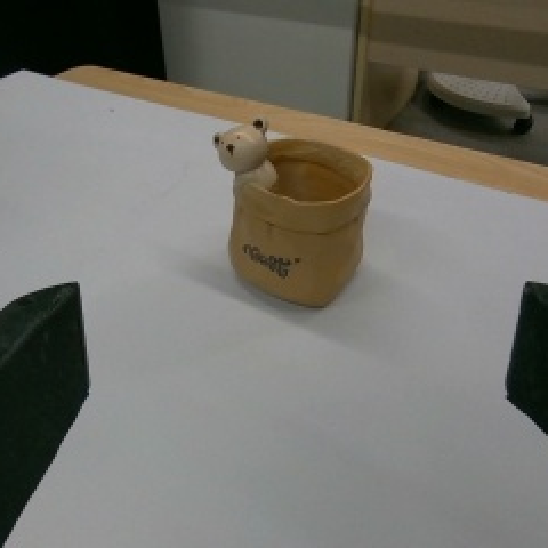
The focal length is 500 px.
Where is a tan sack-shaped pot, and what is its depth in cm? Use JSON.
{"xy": [297, 218], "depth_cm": 26.1}
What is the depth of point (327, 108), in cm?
158.1
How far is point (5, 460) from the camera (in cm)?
6.9
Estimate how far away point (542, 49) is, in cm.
122.7
